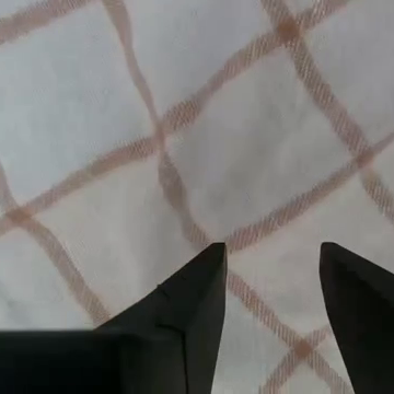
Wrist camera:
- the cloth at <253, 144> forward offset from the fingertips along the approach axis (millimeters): 39
